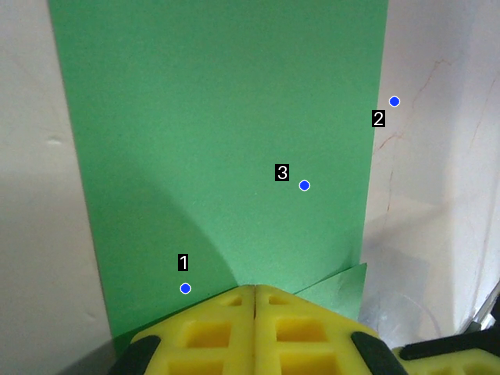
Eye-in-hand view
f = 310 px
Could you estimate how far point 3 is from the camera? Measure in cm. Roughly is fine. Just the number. 10
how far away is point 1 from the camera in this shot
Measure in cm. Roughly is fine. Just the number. 8
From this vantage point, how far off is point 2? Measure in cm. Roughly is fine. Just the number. 13
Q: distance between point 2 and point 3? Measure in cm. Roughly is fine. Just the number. 6
